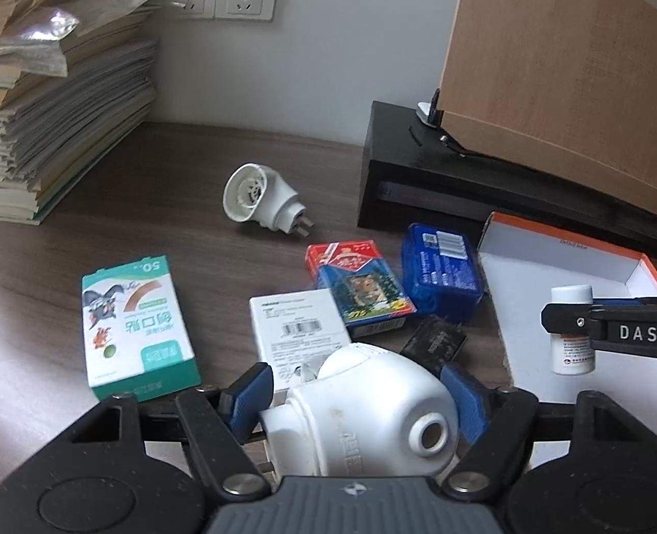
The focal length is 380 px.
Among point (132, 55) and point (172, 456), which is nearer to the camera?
point (172, 456)

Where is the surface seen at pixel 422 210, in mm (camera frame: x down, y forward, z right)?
(-65, 423, 106)

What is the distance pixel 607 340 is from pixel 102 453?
18.2 centimetres

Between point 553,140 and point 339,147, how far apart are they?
28.8 centimetres

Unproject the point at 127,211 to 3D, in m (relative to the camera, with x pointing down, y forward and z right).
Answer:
(-0.059, 0.358, -0.210)

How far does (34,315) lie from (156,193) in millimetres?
191

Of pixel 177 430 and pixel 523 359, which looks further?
pixel 523 359

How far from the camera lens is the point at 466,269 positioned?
302mm

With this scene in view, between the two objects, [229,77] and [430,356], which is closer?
[430,356]

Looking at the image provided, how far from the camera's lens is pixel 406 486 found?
0.059 metres

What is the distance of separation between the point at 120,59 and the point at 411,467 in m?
0.524

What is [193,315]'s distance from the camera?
0.273 meters

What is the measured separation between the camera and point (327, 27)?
440 mm

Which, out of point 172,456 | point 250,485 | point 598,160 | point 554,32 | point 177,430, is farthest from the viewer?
point 598,160

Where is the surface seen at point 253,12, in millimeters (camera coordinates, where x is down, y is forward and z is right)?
(-344, 430, -108)

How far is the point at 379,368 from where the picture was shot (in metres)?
0.124

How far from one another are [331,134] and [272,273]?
0.988 ft

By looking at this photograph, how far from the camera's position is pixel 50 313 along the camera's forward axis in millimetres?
251

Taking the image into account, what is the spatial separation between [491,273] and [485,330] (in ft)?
0.254

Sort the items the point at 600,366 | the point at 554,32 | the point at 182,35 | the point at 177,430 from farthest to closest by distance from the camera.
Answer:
1. the point at 182,35
2. the point at 554,32
3. the point at 600,366
4. the point at 177,430

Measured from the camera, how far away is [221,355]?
0.252 metres

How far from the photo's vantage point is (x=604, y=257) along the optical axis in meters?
0.358

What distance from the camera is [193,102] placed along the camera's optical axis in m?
0.523
